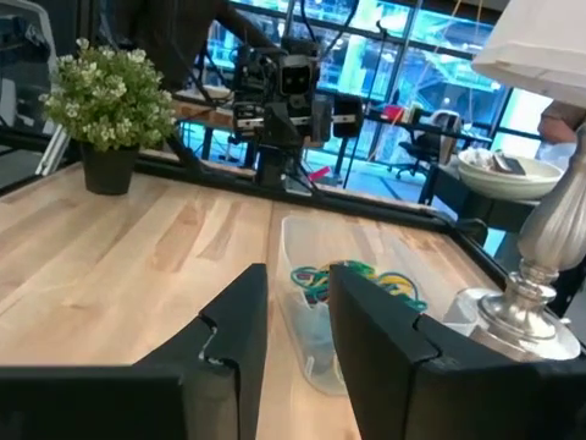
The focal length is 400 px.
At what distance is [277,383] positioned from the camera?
323 mm

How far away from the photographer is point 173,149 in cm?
72.4

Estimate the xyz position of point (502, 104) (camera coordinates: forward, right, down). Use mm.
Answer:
(4678, 2395, -1325)

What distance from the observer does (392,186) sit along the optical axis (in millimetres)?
4291

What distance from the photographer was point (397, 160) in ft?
15.197

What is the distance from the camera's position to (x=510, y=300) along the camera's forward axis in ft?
1.446

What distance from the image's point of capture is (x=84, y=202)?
1.846ft

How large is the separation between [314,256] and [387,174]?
4.187 m

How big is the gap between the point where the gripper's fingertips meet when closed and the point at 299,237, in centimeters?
51.3

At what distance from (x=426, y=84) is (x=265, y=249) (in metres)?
4.532

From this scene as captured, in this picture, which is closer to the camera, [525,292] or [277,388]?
[277,388]

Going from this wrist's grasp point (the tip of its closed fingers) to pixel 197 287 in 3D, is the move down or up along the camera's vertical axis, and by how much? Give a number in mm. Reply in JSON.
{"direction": "down", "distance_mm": 55}

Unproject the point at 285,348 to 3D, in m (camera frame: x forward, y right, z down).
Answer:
(0.366, -0.008, 0.119)

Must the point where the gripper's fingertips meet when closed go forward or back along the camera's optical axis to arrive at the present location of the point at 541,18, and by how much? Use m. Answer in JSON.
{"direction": "forward", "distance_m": 0.209}

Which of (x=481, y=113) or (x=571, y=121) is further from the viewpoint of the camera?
(x=481, y=113)

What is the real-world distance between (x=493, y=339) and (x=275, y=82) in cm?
43.0

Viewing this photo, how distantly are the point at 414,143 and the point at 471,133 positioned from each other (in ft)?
2.365

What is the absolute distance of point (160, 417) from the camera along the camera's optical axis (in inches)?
1.35

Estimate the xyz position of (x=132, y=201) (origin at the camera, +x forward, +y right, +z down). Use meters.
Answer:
(0.604, -0.251, -0.030)

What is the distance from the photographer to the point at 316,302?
36.8cm

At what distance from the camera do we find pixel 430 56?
4.447m

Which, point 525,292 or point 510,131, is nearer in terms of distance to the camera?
point 525,292

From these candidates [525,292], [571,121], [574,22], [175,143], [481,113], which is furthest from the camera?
[481,113]

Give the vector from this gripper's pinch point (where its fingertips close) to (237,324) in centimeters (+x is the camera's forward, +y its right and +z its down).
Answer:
(-4.0, -1.3, 0.0)

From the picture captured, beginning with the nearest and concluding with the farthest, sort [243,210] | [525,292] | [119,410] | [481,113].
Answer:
[119,410] → [525,292] → [243,210] → [481,113]

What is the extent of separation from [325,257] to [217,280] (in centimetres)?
18.3

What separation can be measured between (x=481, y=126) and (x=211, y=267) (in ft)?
16.186
